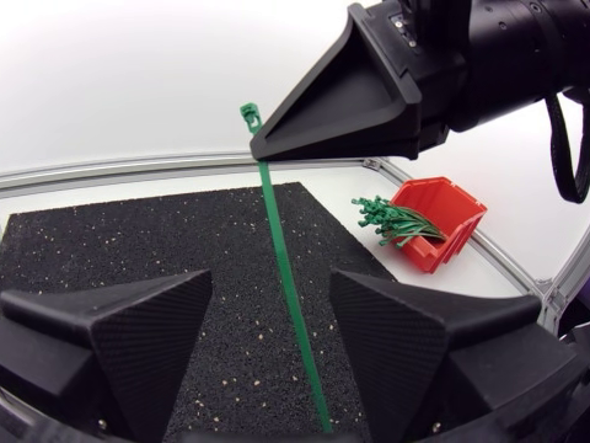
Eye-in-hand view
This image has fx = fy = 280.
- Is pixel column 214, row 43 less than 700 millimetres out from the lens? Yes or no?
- yes
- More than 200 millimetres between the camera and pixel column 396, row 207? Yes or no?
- yes
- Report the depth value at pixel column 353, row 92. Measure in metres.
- About 0.101 metres from the camera.
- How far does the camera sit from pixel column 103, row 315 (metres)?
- The camera is 0.043 metres from pixel column 103, row 315.
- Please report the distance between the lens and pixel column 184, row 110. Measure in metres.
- Approximately 0.507 metres.
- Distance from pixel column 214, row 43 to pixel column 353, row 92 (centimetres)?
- approx 49.2 centimetres
